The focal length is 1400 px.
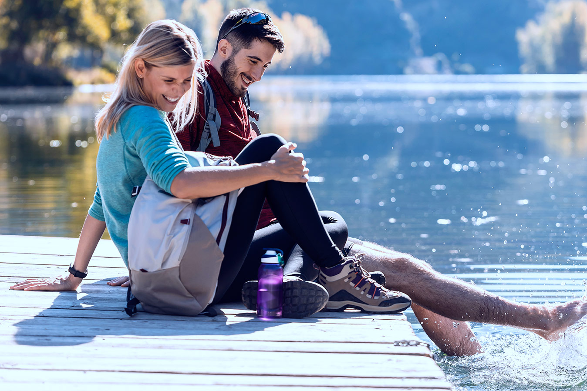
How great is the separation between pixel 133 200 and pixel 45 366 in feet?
4.12

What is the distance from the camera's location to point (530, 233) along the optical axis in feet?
49.8

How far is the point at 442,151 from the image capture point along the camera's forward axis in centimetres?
3325

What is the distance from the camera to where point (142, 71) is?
580 centimetres

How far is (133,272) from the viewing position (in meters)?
5.77

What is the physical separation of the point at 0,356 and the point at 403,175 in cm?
2047

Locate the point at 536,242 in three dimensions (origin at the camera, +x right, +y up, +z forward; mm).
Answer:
(2460, -481, 14164)

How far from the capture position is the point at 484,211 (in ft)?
59.2

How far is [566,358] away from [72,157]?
74.5 feet

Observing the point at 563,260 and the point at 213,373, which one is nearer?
the point at 213,373

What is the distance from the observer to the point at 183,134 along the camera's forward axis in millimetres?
7055

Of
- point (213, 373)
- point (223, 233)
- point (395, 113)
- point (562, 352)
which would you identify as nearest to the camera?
point (213, 373)

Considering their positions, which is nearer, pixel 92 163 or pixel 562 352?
pixel 562 352

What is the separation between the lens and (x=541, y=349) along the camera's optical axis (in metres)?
7.38

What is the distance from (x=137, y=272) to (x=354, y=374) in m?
1.27

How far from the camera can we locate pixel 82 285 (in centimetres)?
735

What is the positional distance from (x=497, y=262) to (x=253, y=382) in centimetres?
817

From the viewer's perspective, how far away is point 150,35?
18.7 ft

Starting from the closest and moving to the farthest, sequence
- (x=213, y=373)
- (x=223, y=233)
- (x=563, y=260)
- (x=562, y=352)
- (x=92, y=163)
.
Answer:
(x=213, y=373)
(x=223, y=233)
(x=562, y=352)
(x=563, y=260)
(x=92, y=163)

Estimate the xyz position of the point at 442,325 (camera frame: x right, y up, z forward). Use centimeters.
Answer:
(81, -71, 766)

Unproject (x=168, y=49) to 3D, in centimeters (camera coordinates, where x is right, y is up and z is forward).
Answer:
(-51, 59, 567)

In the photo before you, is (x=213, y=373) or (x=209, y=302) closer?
(x=213, y=373)

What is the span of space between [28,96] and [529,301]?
70245mm
